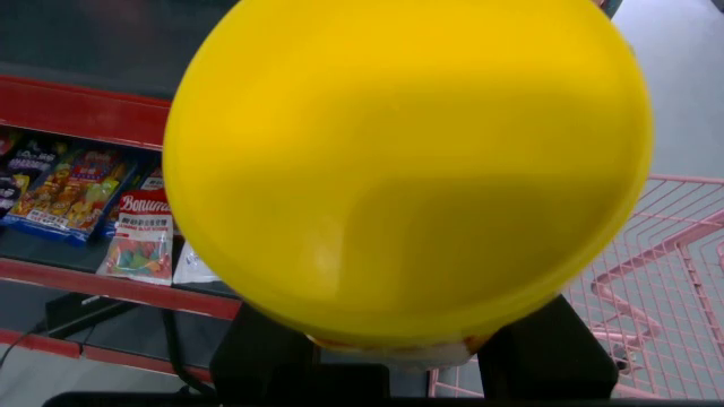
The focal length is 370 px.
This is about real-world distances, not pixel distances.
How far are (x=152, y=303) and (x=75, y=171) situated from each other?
308mm

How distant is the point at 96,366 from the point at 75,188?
1.897 ft

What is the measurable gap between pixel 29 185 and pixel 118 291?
0.29 metres

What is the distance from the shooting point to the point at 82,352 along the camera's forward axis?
96.6 cm

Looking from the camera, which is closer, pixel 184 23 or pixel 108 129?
pixel 108 129

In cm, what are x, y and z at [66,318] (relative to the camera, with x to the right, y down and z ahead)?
(-75.1, 29.3, 95.0)

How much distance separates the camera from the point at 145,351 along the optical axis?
37.77 inches

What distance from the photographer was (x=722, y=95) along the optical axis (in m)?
1.91

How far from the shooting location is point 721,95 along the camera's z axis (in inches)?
75.02

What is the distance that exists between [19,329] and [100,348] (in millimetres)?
201

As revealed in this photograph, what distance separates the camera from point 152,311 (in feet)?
3.31

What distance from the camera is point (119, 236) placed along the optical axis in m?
0.65

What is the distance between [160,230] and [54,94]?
1.320ft

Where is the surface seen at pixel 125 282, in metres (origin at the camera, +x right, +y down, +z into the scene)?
(-0.401, 0.134, 0.634)

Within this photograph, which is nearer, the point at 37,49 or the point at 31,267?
the point at 37,49

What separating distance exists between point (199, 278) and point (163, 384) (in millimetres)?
556

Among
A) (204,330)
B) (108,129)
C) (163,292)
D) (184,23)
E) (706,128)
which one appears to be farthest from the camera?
(706,128)

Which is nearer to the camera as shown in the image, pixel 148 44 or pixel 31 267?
pixel 148 44

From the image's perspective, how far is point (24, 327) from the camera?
947 millimetres

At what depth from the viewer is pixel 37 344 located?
3.182 ft

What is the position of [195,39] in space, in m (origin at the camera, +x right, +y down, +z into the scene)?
(-0.147, -0.148, 0.331)

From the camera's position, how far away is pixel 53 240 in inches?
25.99

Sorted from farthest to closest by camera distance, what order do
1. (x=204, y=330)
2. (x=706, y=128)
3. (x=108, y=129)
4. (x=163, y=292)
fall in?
1. (x=706, y=128)
2. (x=204, y=330)
3. (x=163, y=292)
4. (x=108, y=129)
